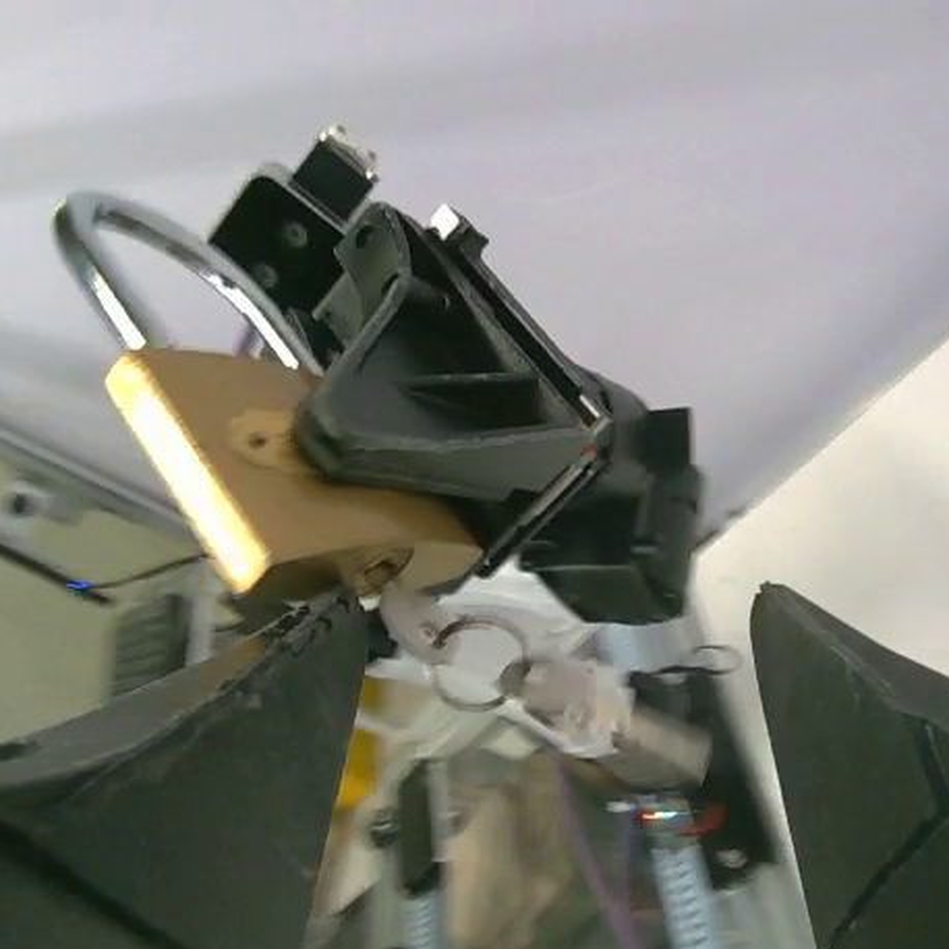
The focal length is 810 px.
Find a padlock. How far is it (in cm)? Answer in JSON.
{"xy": [284, 533], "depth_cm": 12.5}
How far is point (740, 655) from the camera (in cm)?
74.7
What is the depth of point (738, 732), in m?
0.709
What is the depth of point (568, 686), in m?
0.579
